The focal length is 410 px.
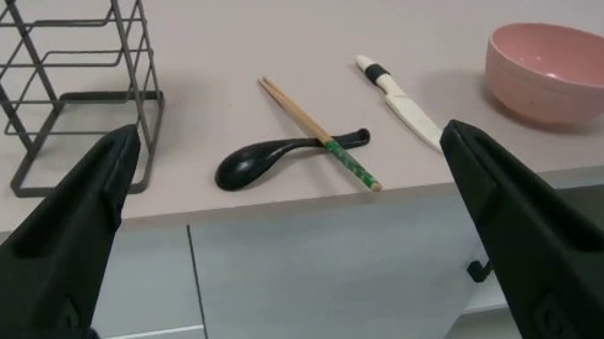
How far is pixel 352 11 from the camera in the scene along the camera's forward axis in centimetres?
68.5

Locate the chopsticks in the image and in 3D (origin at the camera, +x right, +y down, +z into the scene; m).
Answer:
(317,135), at (0.013, -0.032, 0.389)

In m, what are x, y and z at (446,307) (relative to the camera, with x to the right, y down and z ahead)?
(0.203, 0.197, 0.603)

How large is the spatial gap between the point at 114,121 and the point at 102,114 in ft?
0.069

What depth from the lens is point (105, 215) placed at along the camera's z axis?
3.95 inches

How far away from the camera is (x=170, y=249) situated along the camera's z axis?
1.237 feet

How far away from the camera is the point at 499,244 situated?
0.351 ft

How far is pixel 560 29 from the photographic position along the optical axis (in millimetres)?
501

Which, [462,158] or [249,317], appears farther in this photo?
[249,317]

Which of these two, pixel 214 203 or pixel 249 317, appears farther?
pixel 249 317

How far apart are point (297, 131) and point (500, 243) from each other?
0.330m

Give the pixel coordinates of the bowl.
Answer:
(566, 73)

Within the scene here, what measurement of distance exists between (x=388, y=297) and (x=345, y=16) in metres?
0.435

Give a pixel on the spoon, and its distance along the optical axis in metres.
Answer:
(246,163), 0.350 metres

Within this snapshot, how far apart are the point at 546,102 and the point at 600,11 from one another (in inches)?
19.20

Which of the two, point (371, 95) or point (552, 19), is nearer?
point (371, 95)

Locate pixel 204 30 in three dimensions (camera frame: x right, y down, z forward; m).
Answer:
(-0.147, -0.209, 0.593)

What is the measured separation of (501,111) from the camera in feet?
1.581

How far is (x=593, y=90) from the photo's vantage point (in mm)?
395

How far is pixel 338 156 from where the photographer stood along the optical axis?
0.362 m
